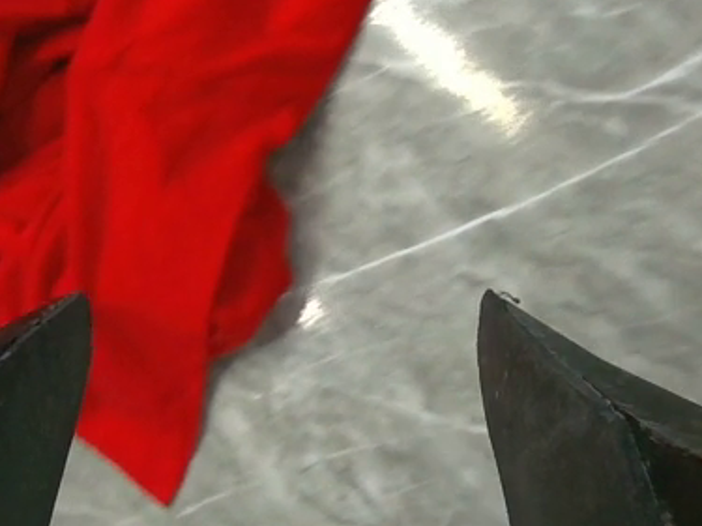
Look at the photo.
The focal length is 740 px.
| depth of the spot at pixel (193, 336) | 0.31 m |
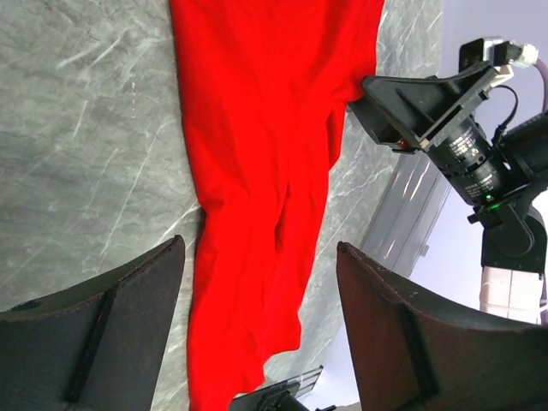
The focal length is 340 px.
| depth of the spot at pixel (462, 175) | 0.36 m |
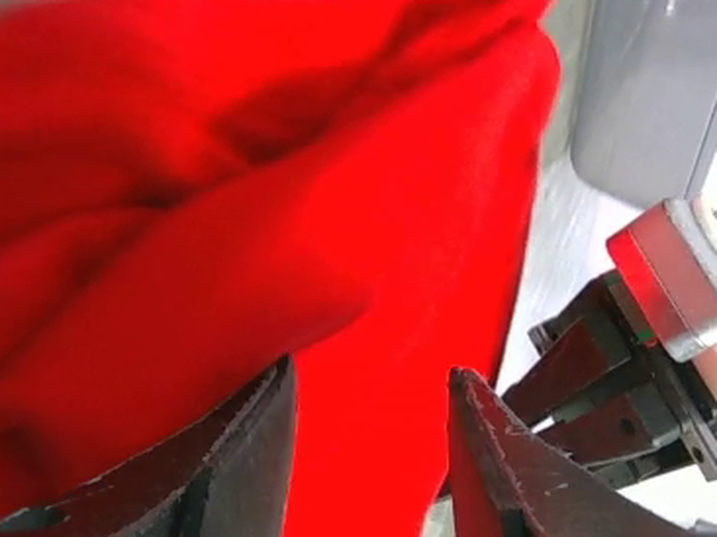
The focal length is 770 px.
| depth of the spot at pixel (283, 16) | 0.16 m |
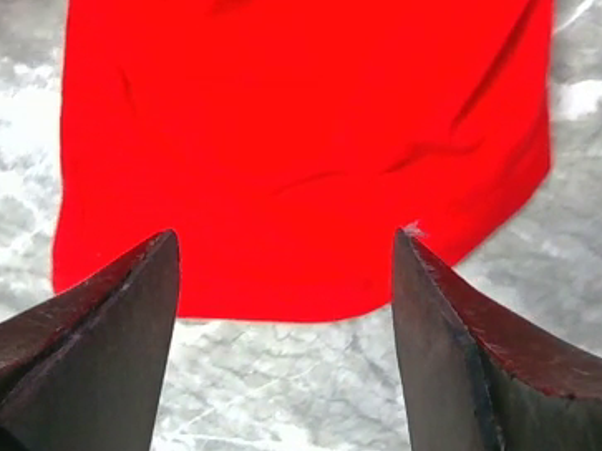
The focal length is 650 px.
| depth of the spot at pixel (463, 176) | 0.25 m |
